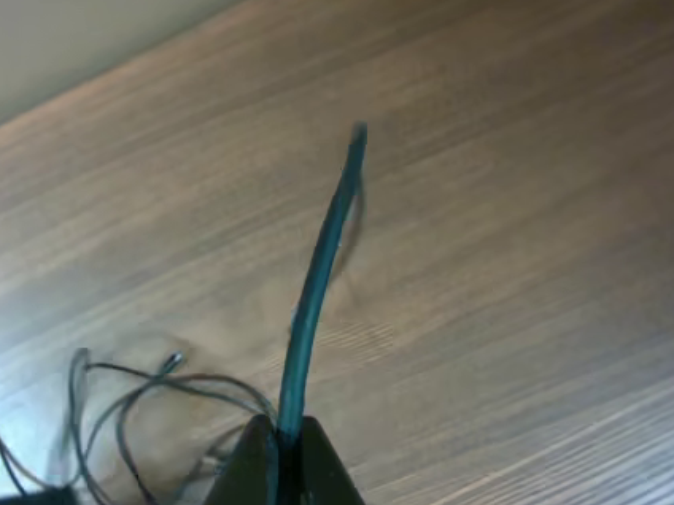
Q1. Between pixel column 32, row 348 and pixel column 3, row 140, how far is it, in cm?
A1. 22.5

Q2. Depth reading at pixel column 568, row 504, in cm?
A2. 41.3

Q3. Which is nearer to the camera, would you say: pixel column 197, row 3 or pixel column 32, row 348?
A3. pixel column 32, row 348

